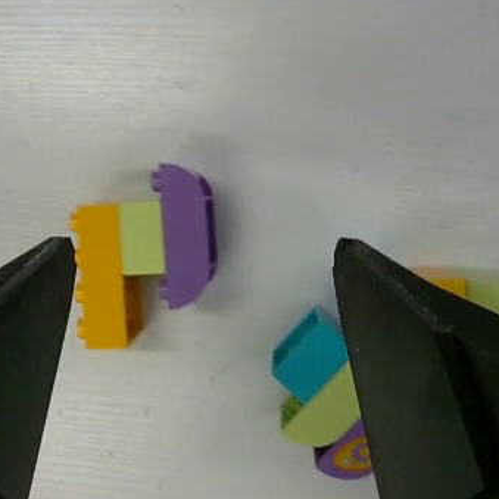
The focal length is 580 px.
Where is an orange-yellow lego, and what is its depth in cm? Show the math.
Location: (109, 296)
Edges: (103, 205), (111, 348)
Size in pixels = sqrt((111 - 103)^2 + (348 - 205)^2) = 143 px
Actual size ≈ 6.2 cm
Depth = focal length * actual size / size in pixels = 580 * 6.2 / 143 = 25.1 cm
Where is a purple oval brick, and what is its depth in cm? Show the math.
Location: (184, 190)
Edges: (180, 166), (191, 300)
Size in pixels = sqrt((191 - 180)^2 + (300 - 166)^2) = 134 px
Actual size ≈ 5.7 cm
Depth = focal length * actual size / size in pixels = 580 * 5.7 / 134 = 24.7 cm
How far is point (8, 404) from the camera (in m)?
0.104
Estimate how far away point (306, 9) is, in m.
0.275
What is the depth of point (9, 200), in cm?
29.2
